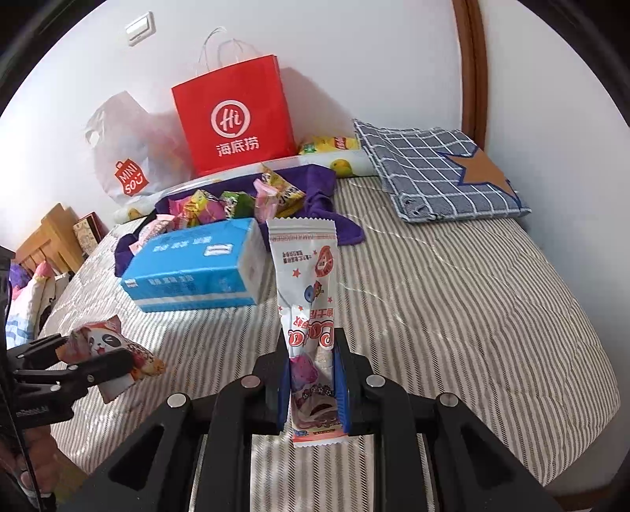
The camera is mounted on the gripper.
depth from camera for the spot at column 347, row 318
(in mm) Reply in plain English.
212 mm, roughly.
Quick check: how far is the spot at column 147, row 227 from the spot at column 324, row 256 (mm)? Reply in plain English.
That's roughly 320 mm.
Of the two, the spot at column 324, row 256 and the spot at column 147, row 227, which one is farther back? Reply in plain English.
The spot at column 147, row 227 is the farther one.
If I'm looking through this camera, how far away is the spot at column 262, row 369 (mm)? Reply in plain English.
Roughly 87 mm from the viewpoint.
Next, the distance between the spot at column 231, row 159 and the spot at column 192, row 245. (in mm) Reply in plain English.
About 329 mm.
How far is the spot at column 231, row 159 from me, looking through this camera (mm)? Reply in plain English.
The camera is 464 mm from the spot at column 231, row 159.
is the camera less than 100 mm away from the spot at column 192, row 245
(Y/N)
N
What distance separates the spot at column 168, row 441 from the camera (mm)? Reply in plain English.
Depth: 46 mm.
